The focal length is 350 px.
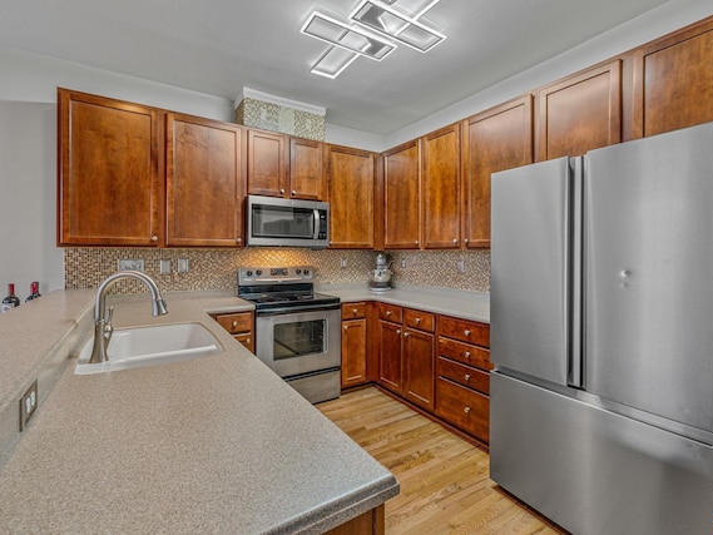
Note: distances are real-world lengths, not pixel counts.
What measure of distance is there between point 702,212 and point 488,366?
1365 mm

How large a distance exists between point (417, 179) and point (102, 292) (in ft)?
8.32

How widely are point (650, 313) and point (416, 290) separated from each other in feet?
7.93

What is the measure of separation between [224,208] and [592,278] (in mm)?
2522

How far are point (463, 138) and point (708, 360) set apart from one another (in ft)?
6.76

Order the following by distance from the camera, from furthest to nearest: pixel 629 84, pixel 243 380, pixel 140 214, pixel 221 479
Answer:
pixel 140 214 > pixel 629 84 > pixel 243 380 > pixel 221 479

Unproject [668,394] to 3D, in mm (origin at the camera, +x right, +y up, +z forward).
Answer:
(1140, -462, 1268)

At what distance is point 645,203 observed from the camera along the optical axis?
133cm

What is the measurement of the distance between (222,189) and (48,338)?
6.37ft

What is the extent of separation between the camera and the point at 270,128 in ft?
10.2

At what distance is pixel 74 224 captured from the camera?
2.35 metres

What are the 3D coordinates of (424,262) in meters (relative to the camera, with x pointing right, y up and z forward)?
(0.70, 0.05, 3.62)

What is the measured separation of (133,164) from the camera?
2523 mm

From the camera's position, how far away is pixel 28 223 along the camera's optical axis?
2.53m

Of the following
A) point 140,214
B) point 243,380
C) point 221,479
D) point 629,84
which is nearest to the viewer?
point 221,479

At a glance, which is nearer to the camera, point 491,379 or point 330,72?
point 491,379

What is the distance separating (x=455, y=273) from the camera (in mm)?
3256

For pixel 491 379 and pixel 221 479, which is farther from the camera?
pixel 491 379

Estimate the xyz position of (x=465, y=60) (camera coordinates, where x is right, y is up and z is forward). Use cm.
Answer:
(79, 149, 252)

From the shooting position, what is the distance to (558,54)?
245cm

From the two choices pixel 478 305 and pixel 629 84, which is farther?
pixel 478 305

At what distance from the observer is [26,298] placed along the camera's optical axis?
2.46m

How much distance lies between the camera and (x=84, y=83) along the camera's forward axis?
2.66 m
